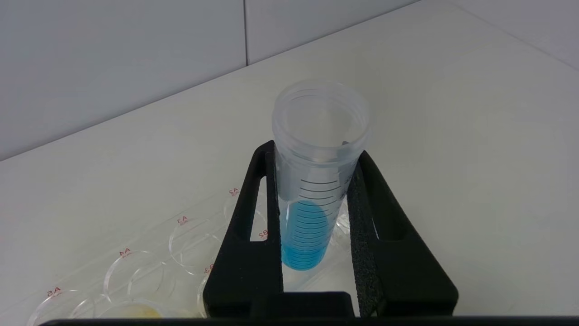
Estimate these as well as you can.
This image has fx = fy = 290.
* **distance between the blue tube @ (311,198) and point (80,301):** 8 inches
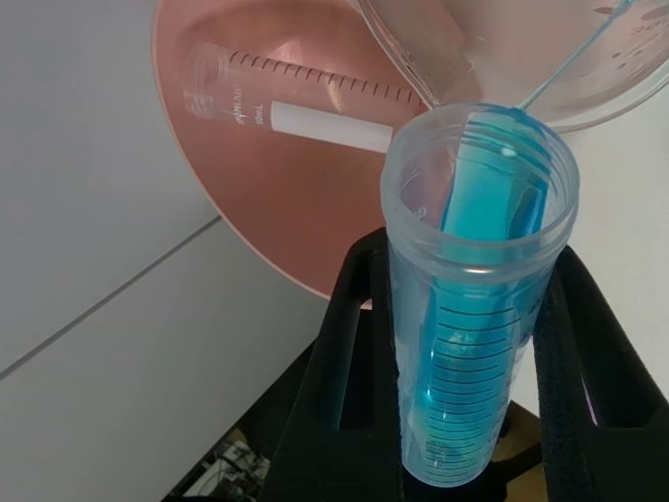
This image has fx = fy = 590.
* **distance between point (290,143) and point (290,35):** 2 inches
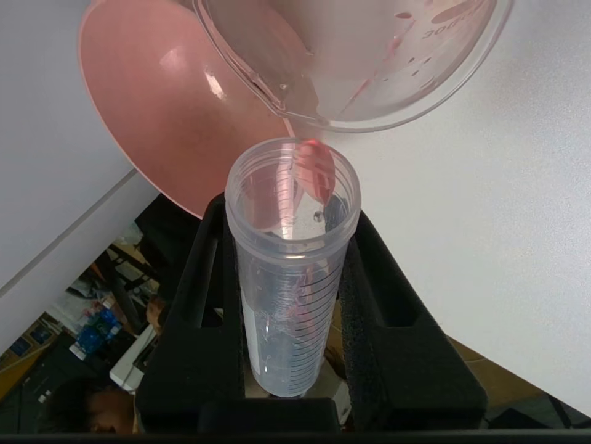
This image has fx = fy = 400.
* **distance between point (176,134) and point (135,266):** 56 inches
